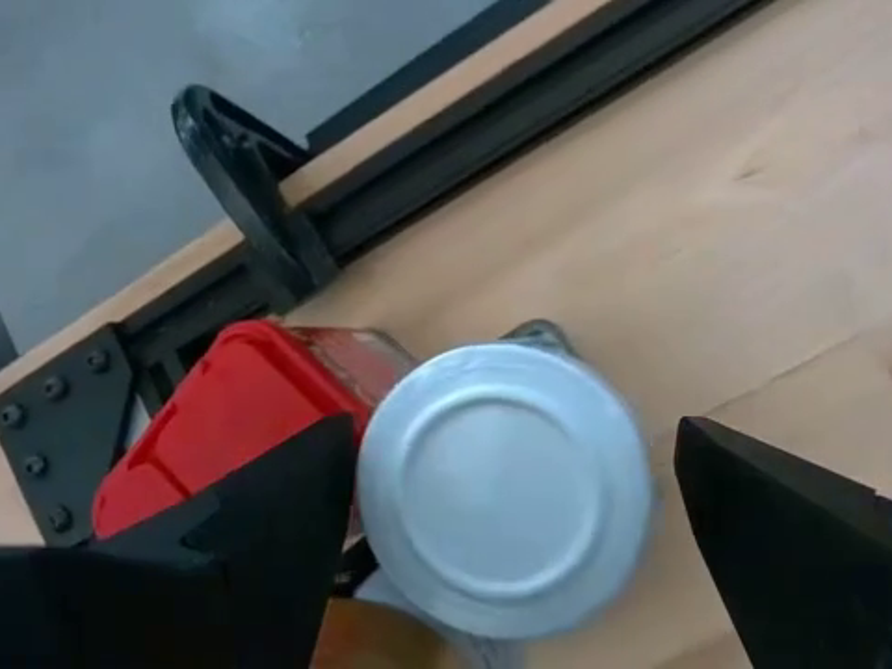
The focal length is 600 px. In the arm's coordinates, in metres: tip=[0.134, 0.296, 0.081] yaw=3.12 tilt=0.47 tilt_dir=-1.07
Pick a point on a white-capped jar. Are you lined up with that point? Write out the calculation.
White-capped jar: pixel (502, 487)
Going straight down, the gripper lands at: (503, 445)
Offset right in the picture ~ 0.004 m
Offset up in the picture ~ -0.003 m
Picture right, in the arm's axes = (cos(yaw), sin(yaw)) = (cos(3.12), sin(3.12)) = (-1.000, 0.022)
Picture up, in the arm's axes = (-sin(yaw), cos(yaw)) = (-0.022, -1.000)
Move = offset right * picture right + offset up * picture up = 0.004 * (-1.000, 0.022) + (-0.003) * (-0.022, -1.000) = (-0.004, 0.003) m
Target = tip + move = (0.134, 0.296) + (-0.004, 0.003) = (0.130, 0.299) m
Distance to move = sqrt((-0.004)**2 + 0.003**2) = 0.005 m
Lined up (within 0.02 m)? 0.005 < 0.02, so yes
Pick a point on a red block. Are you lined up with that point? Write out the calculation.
Red block: pixel (220, 437)
Going straight down, the gripper lands at: (503, 445)
Offset right in the picture ~ -0.060 m
Offset up in the picture ~ 0.000 m
Picture right, in the arm's axes = (cos(yaw), sin(yaw)) = (cos(3.12), sin(3.12)) = (-1.000, 0.022)
Picture up, in the arm's axes = (-sin(yaw), cos(yaw)) = (-0.022, -1.000)
Move = offset right * picture right + offset up * picture up = -0.060 * (-1.000, 0.022) + 0.000 * (-0.022, -1.000) = (0.060, -0.001) m
Target = tip + move = (0.134, 0.296) + (0.060, -0.001) = (0.194, 0.295) m
Distance to move = sqrt(0.060**2 + (-0.001)**2) = 0.060 m
Lined up (within 0.02 m)? 0.060 >= 0.02, so no
